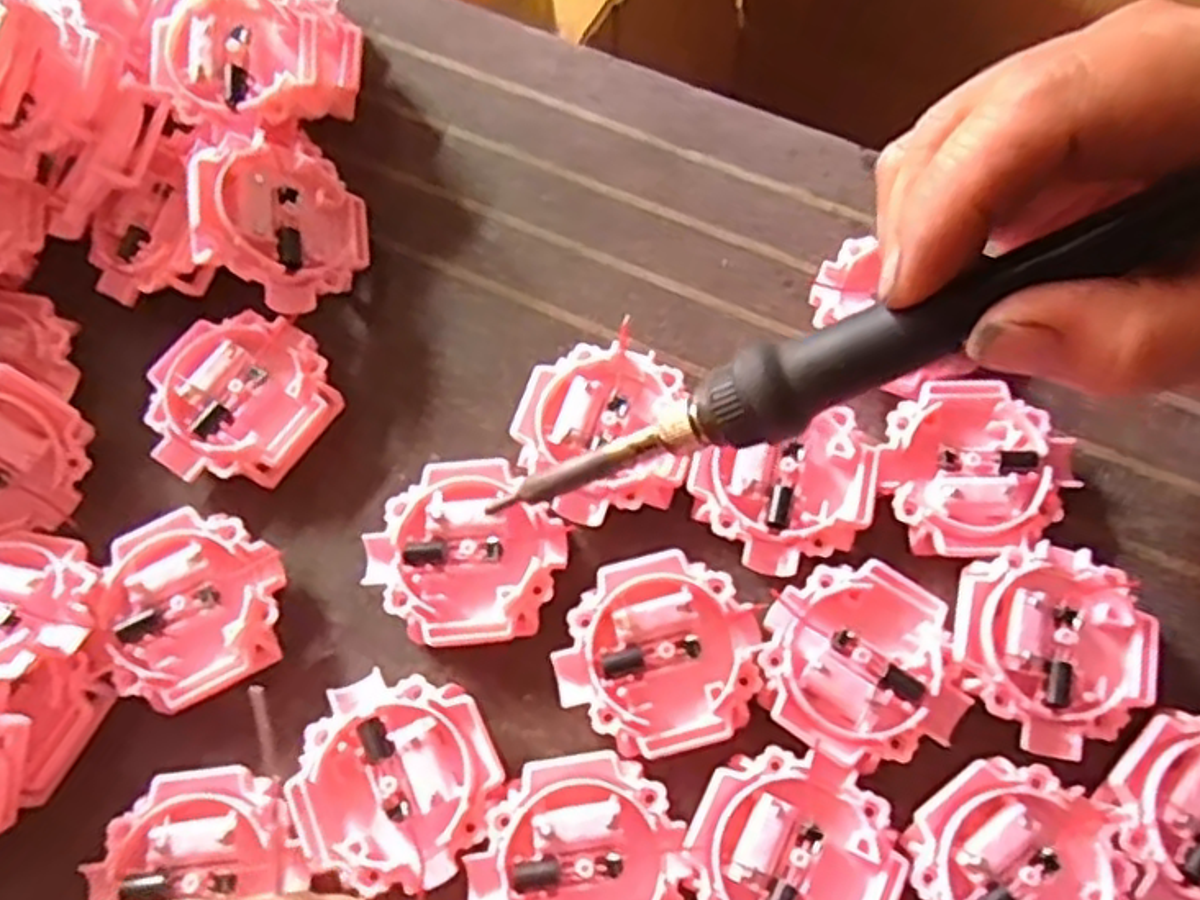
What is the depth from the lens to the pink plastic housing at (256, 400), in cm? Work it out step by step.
Edges: (148, 403), (344, 403)
Actual size across the line of sight: about 5.9 cm
Size in the image = 344 - 148 = 196 px
Focal length: about 930 px
Distance from the camera = focal length * actual size / size in the image = 930 * 5.9 / 196 = 28.0 cm
